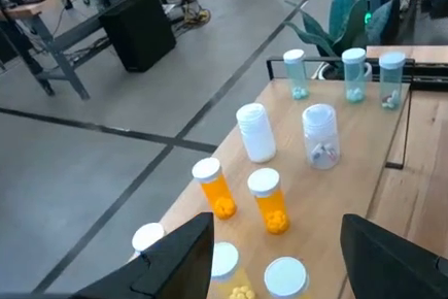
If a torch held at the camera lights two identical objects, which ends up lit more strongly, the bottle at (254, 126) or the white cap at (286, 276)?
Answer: the white cap
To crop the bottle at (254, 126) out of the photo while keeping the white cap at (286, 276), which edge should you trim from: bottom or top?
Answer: top
